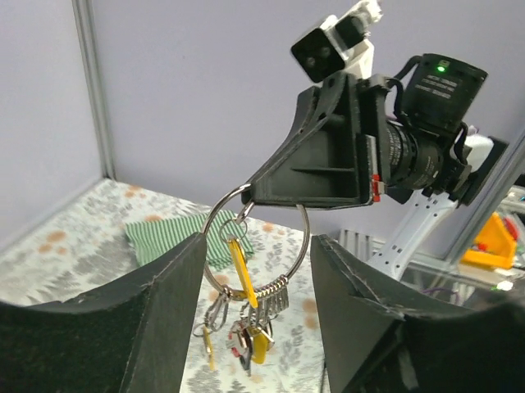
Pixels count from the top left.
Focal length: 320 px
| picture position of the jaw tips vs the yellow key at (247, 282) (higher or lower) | higher |
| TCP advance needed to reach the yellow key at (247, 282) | 1.0 cm |
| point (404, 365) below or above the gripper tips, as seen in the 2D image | below |
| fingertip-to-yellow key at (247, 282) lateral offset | left by 0.7 cm |
